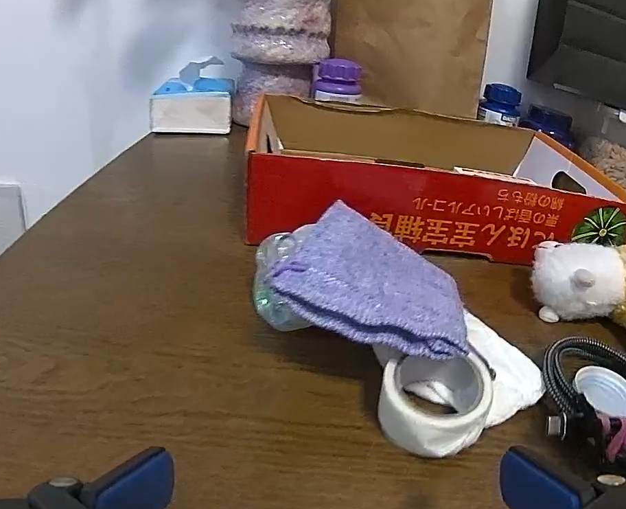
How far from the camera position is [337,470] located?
20.5 centimetres

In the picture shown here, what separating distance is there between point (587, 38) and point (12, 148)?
0.96m

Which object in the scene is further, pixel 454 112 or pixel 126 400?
pixel 454 112

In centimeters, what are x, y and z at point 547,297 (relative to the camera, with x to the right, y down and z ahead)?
(15.8, 2.5, 31.9)

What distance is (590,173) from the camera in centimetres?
45.9

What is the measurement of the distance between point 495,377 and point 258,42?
52.1cm

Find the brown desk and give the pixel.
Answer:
(67,347)

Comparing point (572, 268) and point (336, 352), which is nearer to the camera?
point (336, 352)

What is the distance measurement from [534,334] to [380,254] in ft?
0.39

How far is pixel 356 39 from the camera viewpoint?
2.173 feet

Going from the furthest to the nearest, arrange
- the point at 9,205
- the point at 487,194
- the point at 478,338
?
the point at 9,205, the point at 487,194, the point at 478,338

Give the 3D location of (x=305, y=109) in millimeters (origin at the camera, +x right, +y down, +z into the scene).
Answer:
(-9, -161, 552)

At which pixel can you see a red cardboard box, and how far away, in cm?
[431,210], 36.8 cm

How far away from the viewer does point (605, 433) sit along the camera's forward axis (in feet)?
0.69

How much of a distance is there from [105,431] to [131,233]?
20.2 cm

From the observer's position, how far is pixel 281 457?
20.9cm

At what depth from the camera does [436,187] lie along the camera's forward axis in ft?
1.17

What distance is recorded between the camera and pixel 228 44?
737mm

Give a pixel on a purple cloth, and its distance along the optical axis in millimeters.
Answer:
(369, 299), 235 millimeters

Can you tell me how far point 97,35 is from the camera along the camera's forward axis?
2.430 ft
